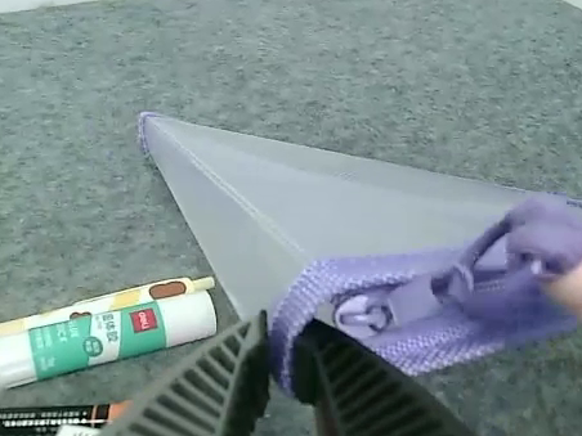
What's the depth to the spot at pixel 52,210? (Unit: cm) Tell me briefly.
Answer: I'd say 29.1 centimeters.
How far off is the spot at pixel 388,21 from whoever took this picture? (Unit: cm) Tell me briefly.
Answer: The depth is 51.8 centimeters.
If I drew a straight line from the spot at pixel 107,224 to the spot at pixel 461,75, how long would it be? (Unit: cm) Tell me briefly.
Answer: My estimate is 30.7 centimeters.
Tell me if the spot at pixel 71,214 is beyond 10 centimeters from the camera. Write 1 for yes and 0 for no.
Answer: 1
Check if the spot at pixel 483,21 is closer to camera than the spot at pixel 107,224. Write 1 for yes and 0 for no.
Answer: 0
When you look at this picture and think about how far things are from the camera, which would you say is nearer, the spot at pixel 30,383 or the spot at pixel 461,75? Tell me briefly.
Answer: The spot at pixel 30,383 is closer to the camera.
